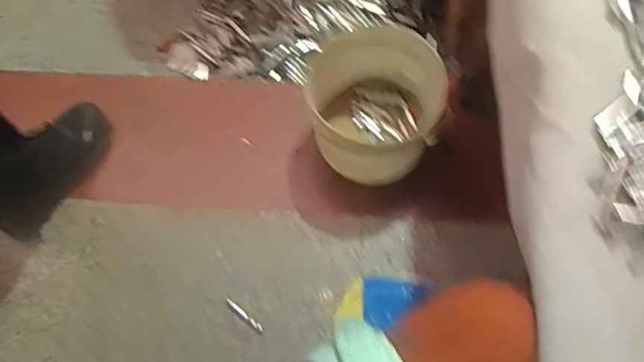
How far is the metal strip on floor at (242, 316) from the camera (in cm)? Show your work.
Opposite edges: (225, 300), (263, 332)
Actual span ~ 8.6 cm
Span in pixels = sqrt((263 - 225)**2 + (332 - 300)**2) = 50 px
Focal length ~ 550 px
Depth = focal length * actual span / span in pixels = 550 * 8.6 / 50 = 94.6 cm
